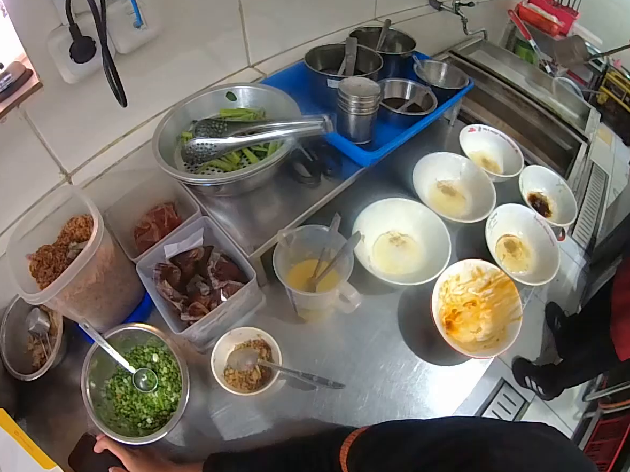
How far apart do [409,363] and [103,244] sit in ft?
1.522

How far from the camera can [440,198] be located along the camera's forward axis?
590 millimetres

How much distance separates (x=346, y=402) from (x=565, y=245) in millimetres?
1792

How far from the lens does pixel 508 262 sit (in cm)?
51.1

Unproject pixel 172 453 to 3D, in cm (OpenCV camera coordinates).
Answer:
(-18.6, 30.0, 34.6)

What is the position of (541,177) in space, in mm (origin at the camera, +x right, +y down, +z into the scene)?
(499, -123, 590)

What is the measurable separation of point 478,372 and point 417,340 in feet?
0.379

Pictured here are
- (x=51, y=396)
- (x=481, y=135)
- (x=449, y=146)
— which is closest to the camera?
(x=51, y=396)

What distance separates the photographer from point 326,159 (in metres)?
0.507

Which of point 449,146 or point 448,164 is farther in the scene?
point 449,146

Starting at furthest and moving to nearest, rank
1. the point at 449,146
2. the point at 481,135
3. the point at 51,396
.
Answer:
the point at 449,146 → the point at 481,135 → the point at 51,396

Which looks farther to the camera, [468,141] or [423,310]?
[468,141]

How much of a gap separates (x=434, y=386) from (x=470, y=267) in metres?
0.188

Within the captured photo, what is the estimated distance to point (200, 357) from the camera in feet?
1.497

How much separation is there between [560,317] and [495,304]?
1269 millimetres

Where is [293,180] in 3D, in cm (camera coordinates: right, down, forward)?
(-3.3, -8.8, 51.5)

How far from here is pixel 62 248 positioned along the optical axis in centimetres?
41.4

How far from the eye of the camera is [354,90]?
1.454 feet

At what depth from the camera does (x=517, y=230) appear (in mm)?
530

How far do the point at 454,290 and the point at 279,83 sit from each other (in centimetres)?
48.6

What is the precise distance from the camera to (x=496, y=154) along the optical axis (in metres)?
0.642

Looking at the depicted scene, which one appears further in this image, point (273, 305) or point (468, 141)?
point (468, 141)

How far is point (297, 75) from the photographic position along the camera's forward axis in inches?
23.32
